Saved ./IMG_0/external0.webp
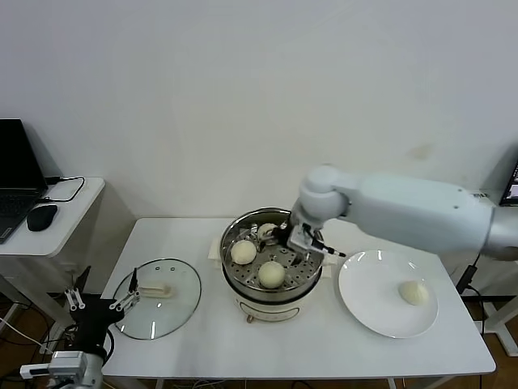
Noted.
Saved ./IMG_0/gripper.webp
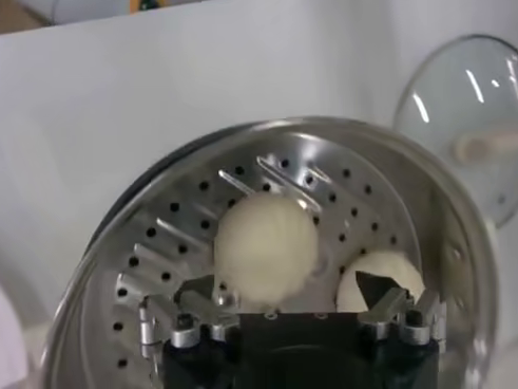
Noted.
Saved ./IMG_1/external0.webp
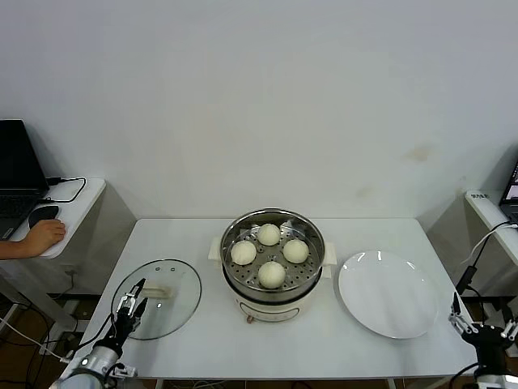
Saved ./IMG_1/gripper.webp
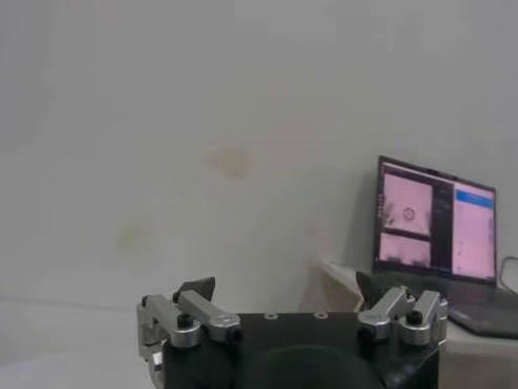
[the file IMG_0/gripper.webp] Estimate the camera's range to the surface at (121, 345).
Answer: ~24.6 cm
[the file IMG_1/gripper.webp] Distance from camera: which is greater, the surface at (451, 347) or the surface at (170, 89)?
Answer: the surface at (170, 89)
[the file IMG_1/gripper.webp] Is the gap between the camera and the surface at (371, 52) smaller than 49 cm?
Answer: nope
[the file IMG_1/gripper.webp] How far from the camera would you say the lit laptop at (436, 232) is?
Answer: ~77.2 cm
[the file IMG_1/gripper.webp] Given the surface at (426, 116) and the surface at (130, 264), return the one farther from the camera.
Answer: the surface at (426, 116)
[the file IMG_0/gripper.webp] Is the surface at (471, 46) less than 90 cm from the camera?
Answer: yep
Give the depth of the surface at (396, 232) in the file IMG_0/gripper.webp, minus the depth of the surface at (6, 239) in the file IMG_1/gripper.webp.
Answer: -31.4 cm
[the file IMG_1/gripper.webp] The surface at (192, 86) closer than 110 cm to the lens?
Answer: yep
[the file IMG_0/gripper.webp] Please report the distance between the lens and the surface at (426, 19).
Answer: ~45.5 cm
